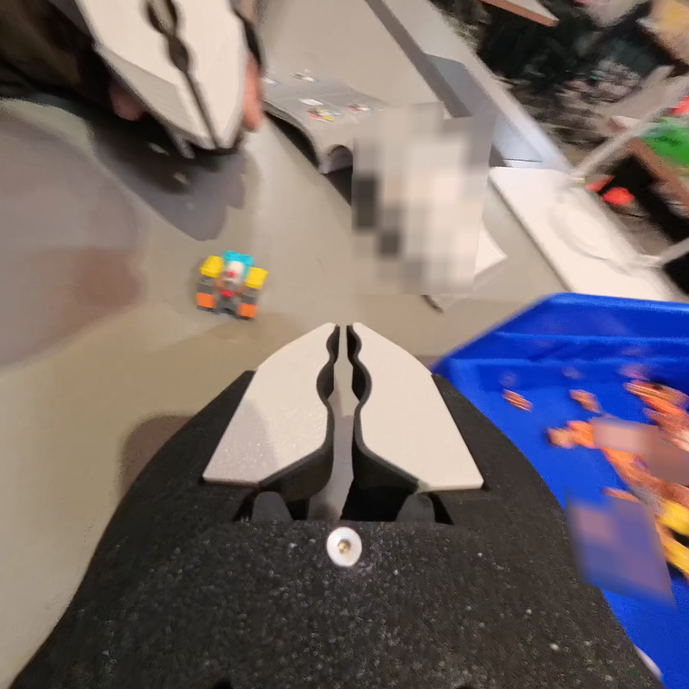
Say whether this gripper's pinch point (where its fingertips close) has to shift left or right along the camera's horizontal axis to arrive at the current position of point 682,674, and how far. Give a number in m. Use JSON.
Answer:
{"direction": "right", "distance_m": 0.196}

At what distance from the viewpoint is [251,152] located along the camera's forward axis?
0.25 meters

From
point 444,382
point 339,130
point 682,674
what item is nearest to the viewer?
point 444,382

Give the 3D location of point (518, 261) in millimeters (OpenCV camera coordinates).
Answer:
(179, -86, 298)

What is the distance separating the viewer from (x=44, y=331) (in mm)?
146

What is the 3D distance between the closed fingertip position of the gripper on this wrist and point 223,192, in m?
0.16

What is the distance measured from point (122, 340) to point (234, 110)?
127 mm

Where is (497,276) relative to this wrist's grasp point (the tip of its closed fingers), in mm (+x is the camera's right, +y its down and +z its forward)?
(147, -57, 132)

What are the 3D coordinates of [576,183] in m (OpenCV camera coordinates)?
(0.297, -0.206, 0.369)

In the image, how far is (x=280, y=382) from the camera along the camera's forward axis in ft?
0.30

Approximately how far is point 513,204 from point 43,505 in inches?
17.73

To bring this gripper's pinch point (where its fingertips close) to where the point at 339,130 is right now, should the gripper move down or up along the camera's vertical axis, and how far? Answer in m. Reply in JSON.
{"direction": "up", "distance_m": 0.189}

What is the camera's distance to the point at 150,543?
0.05 metres

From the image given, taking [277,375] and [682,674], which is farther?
[682,674]

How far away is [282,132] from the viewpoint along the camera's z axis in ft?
0.90

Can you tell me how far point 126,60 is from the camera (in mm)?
120

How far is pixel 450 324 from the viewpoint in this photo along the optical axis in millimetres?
233

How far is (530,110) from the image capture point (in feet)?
9.99

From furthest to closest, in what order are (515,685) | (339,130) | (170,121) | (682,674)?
(339,130), (682,674), (170,121), (515,685)

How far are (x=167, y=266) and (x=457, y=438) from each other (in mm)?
191

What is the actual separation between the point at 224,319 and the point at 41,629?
0.14m

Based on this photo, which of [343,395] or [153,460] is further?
[343,395]

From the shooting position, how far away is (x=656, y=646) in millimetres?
169

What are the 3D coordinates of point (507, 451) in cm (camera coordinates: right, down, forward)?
(4.0, 2.7, 7.2)

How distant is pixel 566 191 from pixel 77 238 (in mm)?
518

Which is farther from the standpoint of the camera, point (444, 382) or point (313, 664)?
point (444, 382)

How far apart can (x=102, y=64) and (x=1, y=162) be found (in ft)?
0.31
